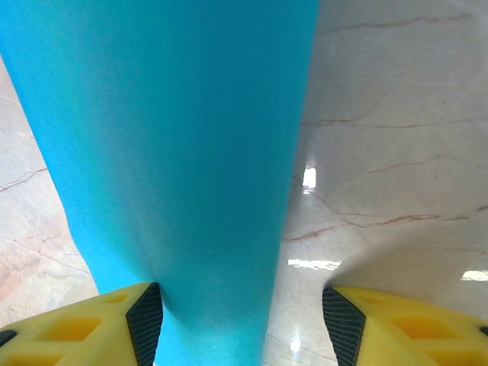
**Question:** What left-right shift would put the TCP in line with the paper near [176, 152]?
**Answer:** 1.7 cm left

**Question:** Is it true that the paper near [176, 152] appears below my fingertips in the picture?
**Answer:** no

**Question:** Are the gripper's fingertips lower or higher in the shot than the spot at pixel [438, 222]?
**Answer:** lower

